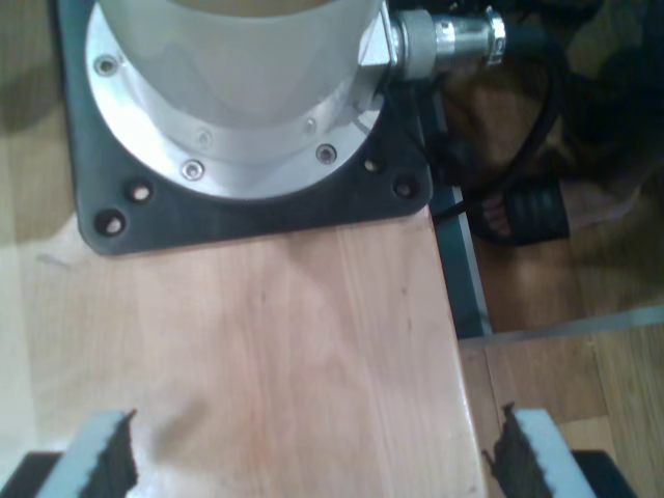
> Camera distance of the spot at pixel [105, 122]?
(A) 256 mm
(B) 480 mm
A
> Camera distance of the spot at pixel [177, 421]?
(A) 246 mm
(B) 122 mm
A
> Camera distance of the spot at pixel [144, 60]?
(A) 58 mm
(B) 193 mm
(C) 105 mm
B
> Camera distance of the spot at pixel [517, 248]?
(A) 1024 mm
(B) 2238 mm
A
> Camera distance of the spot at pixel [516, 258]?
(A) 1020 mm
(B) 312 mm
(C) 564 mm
A
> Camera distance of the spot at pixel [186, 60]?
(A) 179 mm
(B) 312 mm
A
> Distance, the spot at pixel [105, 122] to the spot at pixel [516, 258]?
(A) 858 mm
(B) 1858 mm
A
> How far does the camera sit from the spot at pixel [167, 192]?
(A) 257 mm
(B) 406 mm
A
